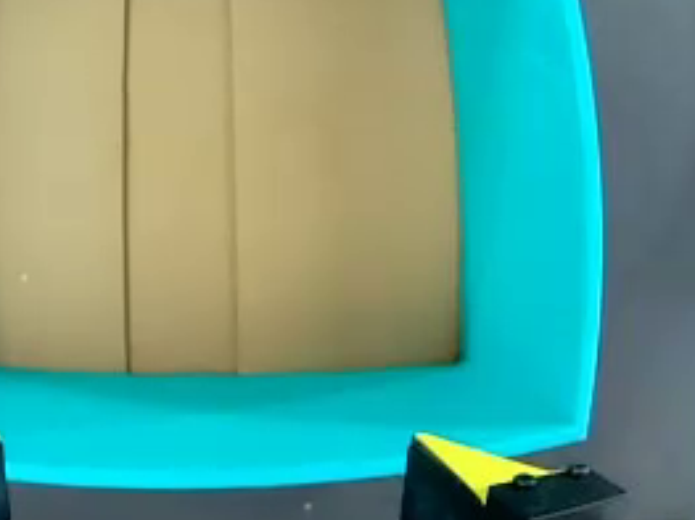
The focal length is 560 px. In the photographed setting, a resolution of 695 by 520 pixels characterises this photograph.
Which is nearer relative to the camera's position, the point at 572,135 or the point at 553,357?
the point at 572,135

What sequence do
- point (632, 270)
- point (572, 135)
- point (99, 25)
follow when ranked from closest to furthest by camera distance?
point (572, 135) < point (99, 25) < point (632, 270)

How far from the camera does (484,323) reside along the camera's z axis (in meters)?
0.338

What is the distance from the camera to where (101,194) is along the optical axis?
305 millimetres

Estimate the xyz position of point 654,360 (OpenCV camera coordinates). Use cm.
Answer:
(26.9, 8.6, 42.6)

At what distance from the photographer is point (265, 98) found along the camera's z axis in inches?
12.87

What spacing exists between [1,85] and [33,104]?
26mm

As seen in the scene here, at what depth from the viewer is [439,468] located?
102 mm

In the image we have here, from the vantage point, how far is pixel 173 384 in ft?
0.993

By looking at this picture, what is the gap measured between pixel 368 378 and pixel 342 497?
95 millimetres

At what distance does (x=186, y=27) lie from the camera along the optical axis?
0.311 m

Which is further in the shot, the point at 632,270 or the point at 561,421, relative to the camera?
the point at 632,270

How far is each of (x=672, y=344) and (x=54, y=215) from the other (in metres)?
0.495

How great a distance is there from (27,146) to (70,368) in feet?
0.459

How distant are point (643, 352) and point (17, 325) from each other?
47.1 cm

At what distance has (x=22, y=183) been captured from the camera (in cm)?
29.1

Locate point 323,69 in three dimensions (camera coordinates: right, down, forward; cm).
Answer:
(-1.2, -11.8, 33.5)

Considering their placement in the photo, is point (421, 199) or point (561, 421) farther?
point (421, 199)

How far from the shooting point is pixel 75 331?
0.304m

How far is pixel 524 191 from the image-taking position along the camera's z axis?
11.36 inches

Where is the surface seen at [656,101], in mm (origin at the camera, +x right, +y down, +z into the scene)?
(274, -126, 415)

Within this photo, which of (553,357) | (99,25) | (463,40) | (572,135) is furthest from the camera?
(463,40)

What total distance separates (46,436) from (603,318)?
38.7cm
